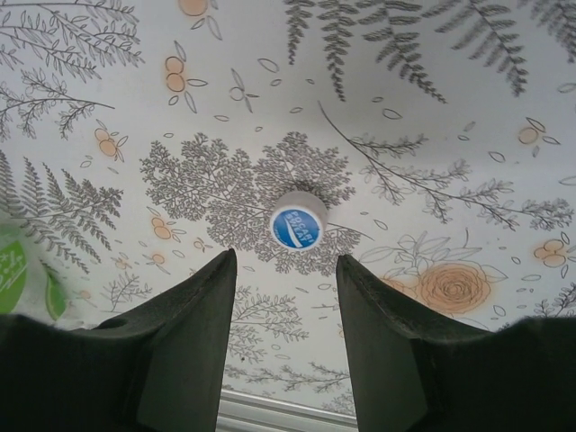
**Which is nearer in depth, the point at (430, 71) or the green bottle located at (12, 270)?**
The point at (430, 71)

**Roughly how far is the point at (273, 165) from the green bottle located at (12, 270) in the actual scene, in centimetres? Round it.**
About 19 cm

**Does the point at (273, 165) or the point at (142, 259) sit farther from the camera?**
The point at (142, 259)

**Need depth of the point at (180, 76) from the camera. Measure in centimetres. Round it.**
About 17 cm

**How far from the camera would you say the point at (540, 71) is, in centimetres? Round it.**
About 14 cm

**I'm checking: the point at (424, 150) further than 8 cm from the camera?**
Yes

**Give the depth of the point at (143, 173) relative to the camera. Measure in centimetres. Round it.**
About 20 cm

